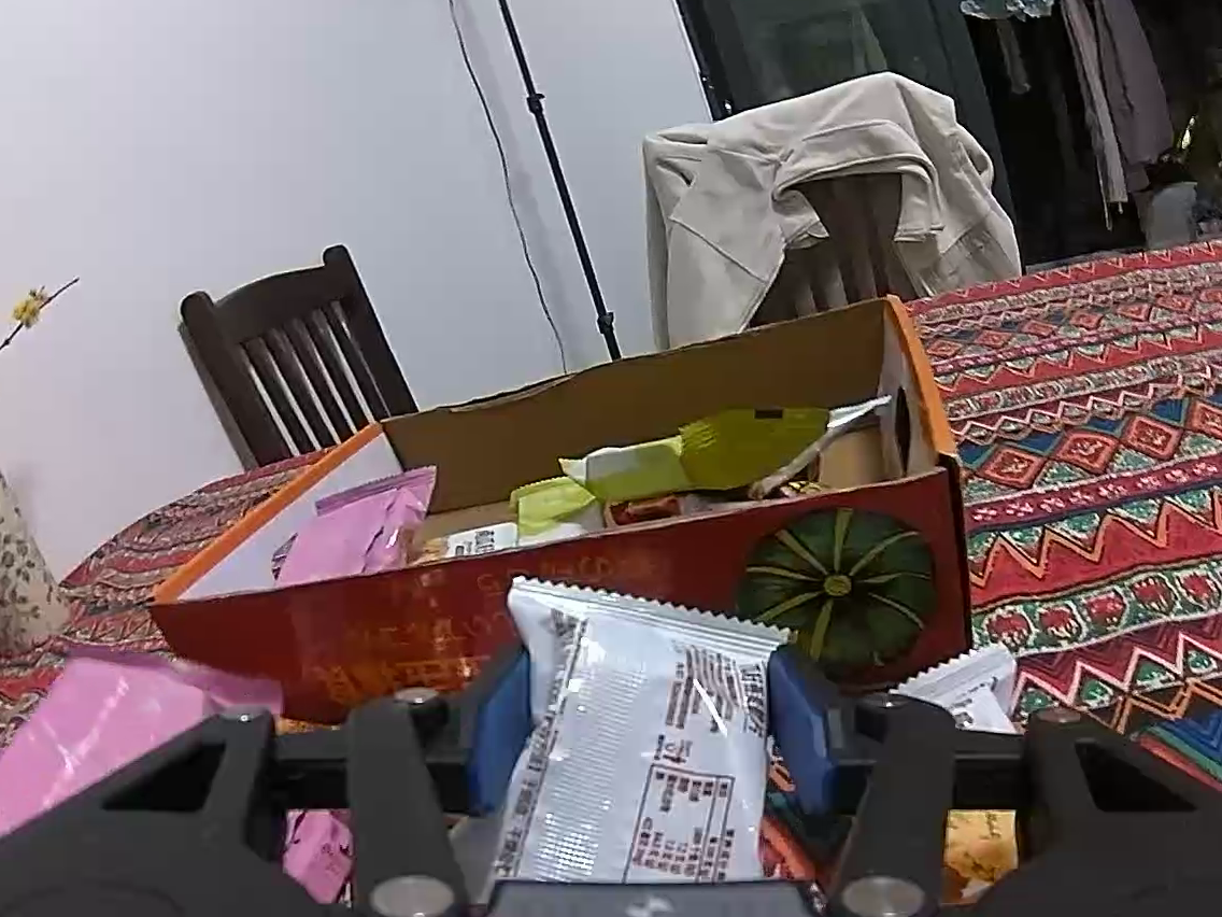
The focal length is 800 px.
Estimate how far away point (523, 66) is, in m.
1.722
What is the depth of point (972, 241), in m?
1.098
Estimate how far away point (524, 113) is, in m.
1.769
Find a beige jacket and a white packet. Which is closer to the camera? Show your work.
Beige jacket: pixel (730, 210), depth: about 117.2 cm
White packet: pixel (640, 778), depth: about 11.6 cm
Compare the depths: 11.6 < 117.2
Closer to the camera: white packet
